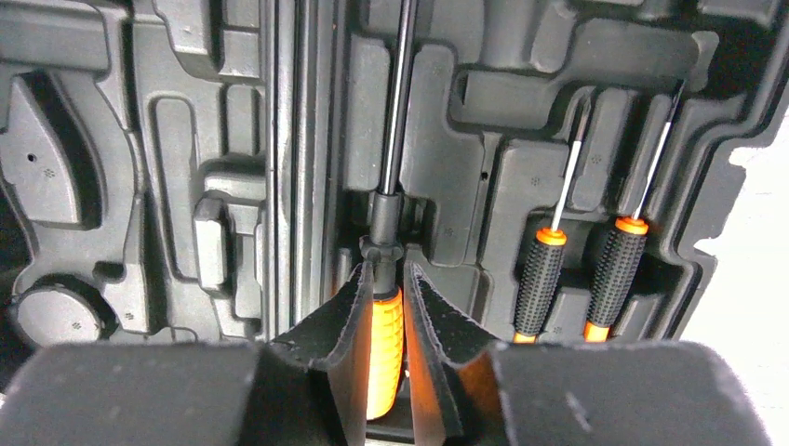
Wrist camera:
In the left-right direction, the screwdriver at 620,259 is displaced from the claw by 87 millimetres right.
